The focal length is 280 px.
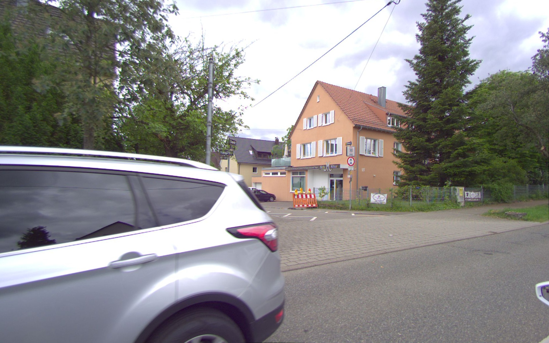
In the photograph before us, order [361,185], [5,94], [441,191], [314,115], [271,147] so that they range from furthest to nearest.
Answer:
1. [271,147]
2. [314,115]
3. [361,185]
4. [441,191]
5. [5,94]

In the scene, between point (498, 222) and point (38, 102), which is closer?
point (38, 102)

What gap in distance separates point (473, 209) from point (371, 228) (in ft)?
29.3

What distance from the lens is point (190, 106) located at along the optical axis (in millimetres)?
9729

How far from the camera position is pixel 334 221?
10153mm

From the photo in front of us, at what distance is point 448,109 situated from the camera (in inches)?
820

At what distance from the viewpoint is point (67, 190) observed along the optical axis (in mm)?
1597

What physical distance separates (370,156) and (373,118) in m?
3.92

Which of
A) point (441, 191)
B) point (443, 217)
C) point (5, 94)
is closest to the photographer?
point (5, 94)

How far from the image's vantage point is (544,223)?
1038 cm

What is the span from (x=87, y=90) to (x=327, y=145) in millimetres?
26105

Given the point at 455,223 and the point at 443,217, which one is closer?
the point at 455,223

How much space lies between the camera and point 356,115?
2676 cm

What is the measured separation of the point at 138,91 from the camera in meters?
4.37

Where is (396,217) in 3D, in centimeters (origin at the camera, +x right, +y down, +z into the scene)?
(502, 176, 1180)

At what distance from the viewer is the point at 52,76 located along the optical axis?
448cm

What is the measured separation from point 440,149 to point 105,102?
20520mm

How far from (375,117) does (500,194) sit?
12.9m

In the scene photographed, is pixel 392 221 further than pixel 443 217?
No

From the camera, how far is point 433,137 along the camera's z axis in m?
20.4

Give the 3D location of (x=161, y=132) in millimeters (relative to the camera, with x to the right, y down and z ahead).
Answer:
(-2912, -999, 7140)

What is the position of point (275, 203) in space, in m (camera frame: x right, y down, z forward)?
(-0.01, 0.24, 2.31)

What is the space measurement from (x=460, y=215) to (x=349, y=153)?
22.9 ft
